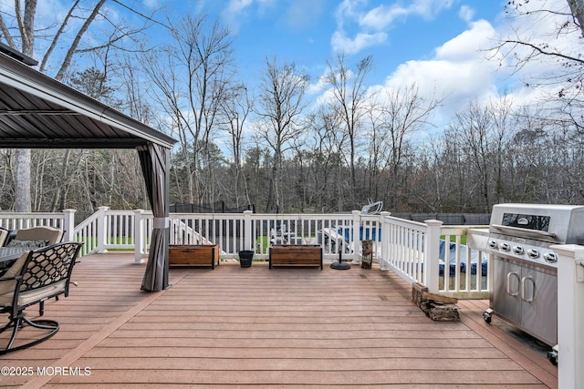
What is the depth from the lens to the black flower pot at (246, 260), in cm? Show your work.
Opposite edges: (245, 250), (245, 268)
Actual span across the line of sight ≈ 33.1 cm
Apparent span = 268 - 250 = 18 px
Focal length ≈ 260 px
Distance = focal length * actual span / apparent span = 260 * 33.1 / 18 = 478.1 cm
